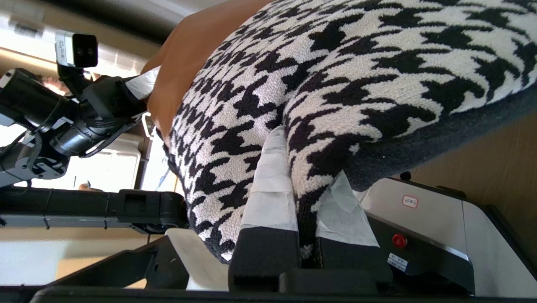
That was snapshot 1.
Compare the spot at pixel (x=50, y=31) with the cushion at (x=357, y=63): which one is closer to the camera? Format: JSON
{"answer": "cushion at (x=357, y=63)"}
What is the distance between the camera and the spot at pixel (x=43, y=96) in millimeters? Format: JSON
{"answer_mm": 346}
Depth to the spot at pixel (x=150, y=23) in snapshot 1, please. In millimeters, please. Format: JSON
{"answer_mm": 639}
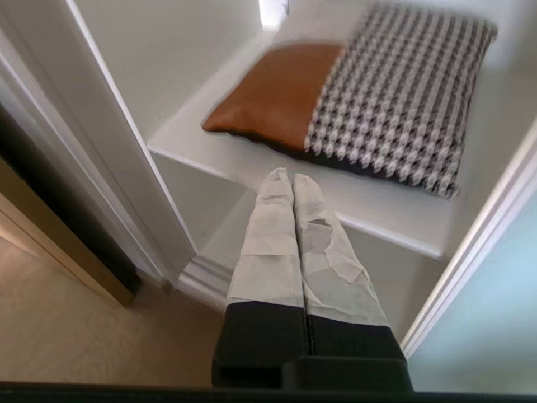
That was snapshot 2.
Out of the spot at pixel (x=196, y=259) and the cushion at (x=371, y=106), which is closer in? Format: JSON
{"answer": "cushion at (x=371, y=106)"}
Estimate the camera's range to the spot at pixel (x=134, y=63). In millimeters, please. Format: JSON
{"answer_mm": 633}
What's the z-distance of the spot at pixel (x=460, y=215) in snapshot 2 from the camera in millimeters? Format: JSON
{"answer_mm": 549}
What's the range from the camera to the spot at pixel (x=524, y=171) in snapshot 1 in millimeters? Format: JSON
{"answer_mm": 657}
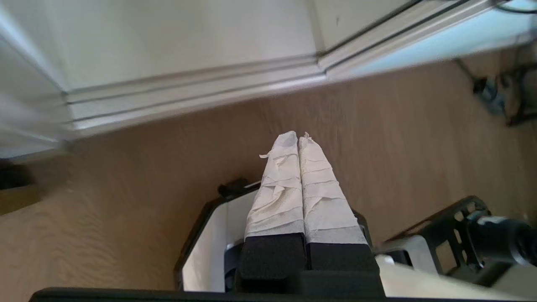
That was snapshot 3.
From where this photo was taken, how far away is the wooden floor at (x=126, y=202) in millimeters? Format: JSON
{"answer_mm": 799}
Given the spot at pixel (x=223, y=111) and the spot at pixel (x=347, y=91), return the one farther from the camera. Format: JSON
{"answer": "spot at pixel (x=347, y=91)"}
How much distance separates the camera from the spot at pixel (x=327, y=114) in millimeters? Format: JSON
{"answer_mm": 1204}
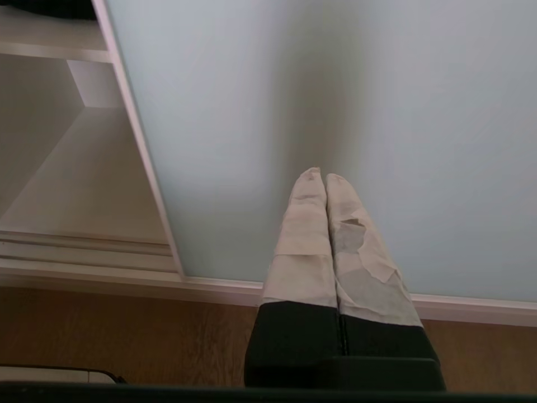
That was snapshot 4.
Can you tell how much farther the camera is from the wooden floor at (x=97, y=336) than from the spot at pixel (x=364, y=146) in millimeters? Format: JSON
{"answer_mm": 330}
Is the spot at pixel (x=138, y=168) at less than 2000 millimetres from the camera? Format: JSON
{"answer": true}
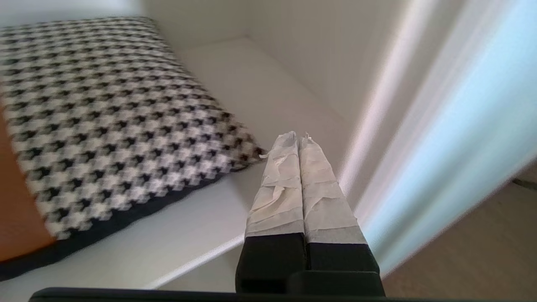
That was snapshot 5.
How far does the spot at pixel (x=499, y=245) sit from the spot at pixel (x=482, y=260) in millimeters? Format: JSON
{"answer_mm": 122}
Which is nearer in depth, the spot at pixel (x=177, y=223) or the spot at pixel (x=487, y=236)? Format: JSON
{"answer": "spot at pixel (x=177, y=223)"}
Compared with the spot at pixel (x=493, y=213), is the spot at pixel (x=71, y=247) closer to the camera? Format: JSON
{"answer": true}
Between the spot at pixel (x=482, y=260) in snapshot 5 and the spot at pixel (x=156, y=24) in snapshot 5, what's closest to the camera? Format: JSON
{"answer": "spot at pixel (x=156, y=24) in snapshot 5"}
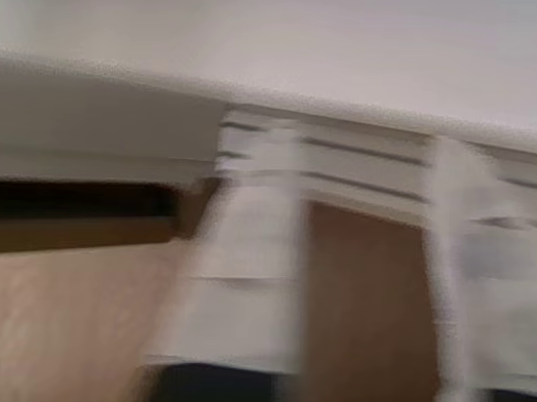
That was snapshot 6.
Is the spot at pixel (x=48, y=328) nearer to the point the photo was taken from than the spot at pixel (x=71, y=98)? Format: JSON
{"answer": false}
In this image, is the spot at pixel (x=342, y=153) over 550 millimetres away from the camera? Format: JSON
{"answer": true}
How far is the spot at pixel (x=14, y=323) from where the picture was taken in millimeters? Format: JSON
{"answer_mm": 1442}
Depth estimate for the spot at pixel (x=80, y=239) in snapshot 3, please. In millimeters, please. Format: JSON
{"answer_mm": 740}
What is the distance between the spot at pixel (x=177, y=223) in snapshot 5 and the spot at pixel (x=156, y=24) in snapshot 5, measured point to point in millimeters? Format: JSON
{"answer_mm": 410}
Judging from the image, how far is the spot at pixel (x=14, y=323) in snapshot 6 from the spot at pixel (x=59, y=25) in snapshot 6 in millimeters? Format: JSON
{"answer_mm": 1185}
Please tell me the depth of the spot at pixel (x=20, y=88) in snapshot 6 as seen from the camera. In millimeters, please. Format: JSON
{"answer_mm": 706}
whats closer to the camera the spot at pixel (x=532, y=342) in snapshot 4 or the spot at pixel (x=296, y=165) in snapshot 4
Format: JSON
{"answer": "spot at pixel (x=296, y=165) in snapshot 4"}
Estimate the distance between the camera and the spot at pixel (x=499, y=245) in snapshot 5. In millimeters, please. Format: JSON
{"answer_mm": 1049}
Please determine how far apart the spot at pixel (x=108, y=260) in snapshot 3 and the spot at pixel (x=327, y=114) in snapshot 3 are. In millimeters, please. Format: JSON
{"answer_mm": 959}
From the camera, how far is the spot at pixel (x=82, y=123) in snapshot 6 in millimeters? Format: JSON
{"answer_mm": 787}
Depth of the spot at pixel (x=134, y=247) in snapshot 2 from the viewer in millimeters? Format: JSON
{"answer_mm": 962}
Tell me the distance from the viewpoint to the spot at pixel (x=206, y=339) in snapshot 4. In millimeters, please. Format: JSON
{"answer_mm": 824}
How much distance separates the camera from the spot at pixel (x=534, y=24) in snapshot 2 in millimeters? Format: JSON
{"answer_mm": 639}
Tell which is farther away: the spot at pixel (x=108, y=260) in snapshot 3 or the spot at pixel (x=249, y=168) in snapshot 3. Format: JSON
{"answer": "spot at pixel (x=249, y=168) in snapshot 3"}
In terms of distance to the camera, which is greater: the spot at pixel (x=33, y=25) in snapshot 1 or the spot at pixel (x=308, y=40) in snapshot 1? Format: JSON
{"answer": "spot at pixel (x=33, y=25) in snapshot 1"}
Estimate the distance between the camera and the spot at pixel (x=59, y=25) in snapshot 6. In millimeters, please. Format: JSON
{"answer_mm": 394}
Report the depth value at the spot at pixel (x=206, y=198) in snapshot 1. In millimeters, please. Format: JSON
{"answer_mm": 145}
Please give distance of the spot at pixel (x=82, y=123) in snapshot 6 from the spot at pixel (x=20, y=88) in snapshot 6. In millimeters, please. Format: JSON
{"answer_mm": 95}
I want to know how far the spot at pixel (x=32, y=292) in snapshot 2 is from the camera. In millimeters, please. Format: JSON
{"answer_mm": 1238}
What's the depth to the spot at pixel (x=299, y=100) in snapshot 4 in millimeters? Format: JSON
{"answer_mm": 451}
